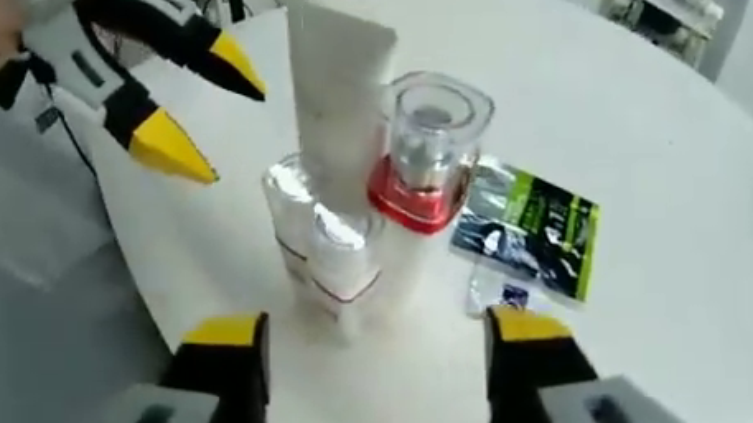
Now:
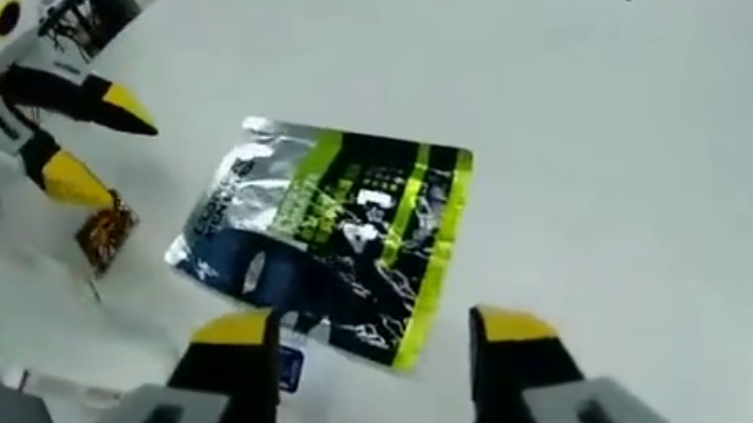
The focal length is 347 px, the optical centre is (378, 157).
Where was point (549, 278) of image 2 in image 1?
[632, 273]
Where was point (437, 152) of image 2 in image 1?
[582, 202]
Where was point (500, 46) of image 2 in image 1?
[604, 154]
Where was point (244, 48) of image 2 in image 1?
hidden
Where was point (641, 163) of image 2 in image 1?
[669, 233]
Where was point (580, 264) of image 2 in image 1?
[644, 270]
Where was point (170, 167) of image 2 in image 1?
hidden
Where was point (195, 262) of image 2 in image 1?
hidden
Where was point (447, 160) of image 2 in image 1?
[586, 207]
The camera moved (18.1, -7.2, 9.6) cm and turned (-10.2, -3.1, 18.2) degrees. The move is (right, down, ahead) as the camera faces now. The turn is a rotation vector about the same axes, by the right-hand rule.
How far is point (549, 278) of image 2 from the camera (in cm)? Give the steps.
Match in image 1: (632, 273)
Lens distortion: too large to triangulate
Depth by eye ≈ 13.9 cm
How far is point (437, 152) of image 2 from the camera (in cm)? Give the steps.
Match in image 1: (582, 202)
Lens distortion: too large to triangulate
Depth by eye ≈ 18.9 cm
